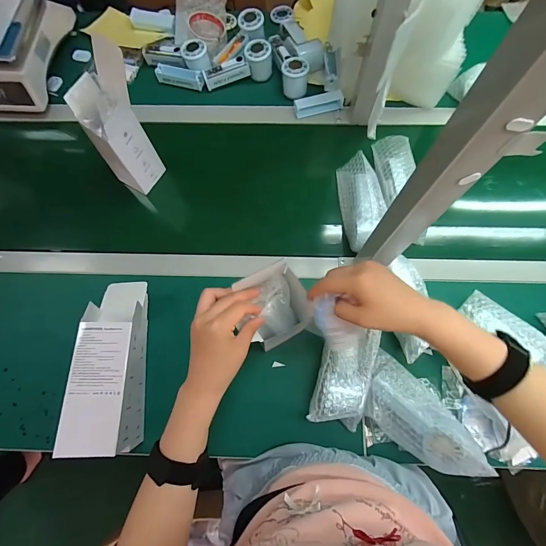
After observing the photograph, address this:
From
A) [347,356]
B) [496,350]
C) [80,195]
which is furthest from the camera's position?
[80,195]

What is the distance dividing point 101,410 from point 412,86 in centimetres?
80.1

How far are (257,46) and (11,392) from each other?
79.8 centimetres

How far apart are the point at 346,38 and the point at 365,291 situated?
478mm

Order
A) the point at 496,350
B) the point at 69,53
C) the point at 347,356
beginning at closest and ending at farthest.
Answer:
the point at 496,350
the point at 347,356
the point at 69,53

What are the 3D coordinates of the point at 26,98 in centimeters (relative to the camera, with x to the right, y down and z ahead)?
(-50.3, -35.7, 64.8)

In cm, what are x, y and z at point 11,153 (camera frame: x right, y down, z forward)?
(-64.3, -29.5, 78.0)

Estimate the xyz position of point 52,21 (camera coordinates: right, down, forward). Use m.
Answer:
(-0.471, -0.538, 0.677)

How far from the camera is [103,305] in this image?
19.86 inches

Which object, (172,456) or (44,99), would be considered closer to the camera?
(172,456)

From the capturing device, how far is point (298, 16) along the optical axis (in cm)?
76.3

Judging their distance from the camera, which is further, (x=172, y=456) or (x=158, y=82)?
(x=158, y=82)

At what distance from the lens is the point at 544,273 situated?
0.610m

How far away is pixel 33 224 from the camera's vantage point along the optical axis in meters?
0.876

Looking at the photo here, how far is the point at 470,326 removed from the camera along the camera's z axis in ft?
1.008

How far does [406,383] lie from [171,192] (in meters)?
0.628

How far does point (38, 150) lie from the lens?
2.665ft

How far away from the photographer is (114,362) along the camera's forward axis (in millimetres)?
410

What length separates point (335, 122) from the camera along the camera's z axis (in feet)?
2.229

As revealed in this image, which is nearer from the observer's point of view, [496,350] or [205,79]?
[496,350]

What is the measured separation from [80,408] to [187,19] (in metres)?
0.797

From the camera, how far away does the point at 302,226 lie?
89.7 centimetres

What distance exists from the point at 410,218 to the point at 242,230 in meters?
0.539
